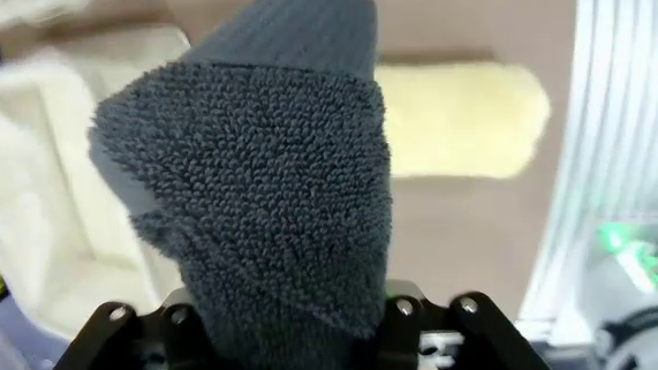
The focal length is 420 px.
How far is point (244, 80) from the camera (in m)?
0.090
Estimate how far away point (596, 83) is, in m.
0.384
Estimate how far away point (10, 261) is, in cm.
37.0
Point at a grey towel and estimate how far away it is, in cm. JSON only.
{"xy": [270, 194], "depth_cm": 8.9}
